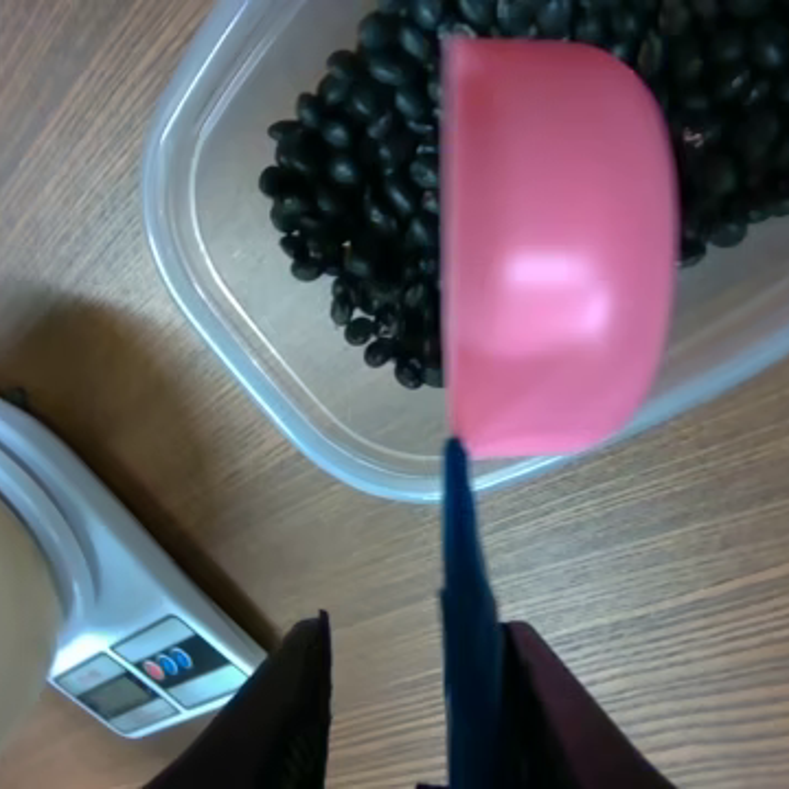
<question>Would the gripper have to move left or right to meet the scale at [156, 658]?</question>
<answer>I'm going with left.</answer>
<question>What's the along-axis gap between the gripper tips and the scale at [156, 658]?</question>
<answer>About 19.8 cm.</answer>
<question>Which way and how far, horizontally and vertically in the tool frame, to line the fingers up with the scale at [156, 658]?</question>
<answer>The gripper should go 13.3 cm to the left and 20.1 cm down.</answer>
